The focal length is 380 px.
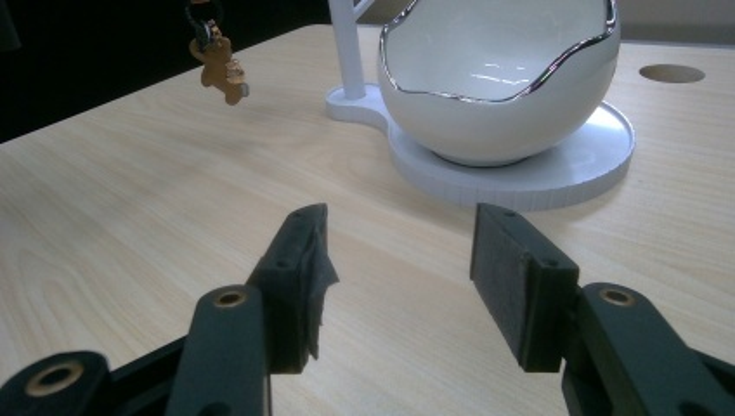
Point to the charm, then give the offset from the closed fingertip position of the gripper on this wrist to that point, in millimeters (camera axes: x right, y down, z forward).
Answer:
(219, 68), offset (-129, -120, 194)

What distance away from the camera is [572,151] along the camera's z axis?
24.0 cm

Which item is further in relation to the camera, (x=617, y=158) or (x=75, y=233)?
(x=75, y=233)

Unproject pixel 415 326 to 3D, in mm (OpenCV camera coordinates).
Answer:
(22, 54, 171)

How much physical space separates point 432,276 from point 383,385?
0.061m

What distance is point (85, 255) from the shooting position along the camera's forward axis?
0.240 meters

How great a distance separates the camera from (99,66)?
585 mm

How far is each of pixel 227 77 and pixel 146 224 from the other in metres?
0.135

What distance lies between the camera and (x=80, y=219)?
274 millimetres

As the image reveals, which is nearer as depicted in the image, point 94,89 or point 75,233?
point 75,233

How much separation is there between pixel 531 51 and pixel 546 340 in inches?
9.39

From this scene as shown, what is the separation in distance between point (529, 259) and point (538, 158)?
0.187 m

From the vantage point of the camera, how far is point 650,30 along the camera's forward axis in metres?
1.235

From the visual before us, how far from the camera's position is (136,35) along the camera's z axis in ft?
1.996

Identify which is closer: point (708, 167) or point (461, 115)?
point (461, 115)

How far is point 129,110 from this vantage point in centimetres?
43.5

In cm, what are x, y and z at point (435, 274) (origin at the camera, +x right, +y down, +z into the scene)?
(3.5, 3.4, 19.3)

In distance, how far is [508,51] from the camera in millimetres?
263
